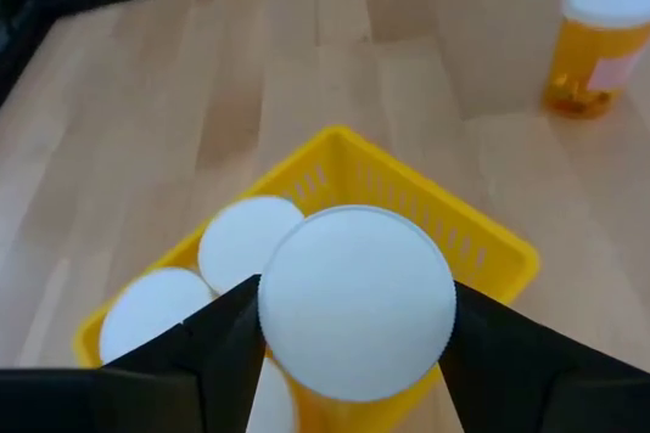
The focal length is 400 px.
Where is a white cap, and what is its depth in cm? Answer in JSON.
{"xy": [356, 291], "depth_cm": 8.2}
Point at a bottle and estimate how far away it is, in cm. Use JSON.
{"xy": [608, 28], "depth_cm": 18.5}
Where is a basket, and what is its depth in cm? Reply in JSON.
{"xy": [337, 172], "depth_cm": 20.4}
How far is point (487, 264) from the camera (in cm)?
15.5
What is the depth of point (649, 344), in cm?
16.0
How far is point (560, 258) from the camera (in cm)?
18.8
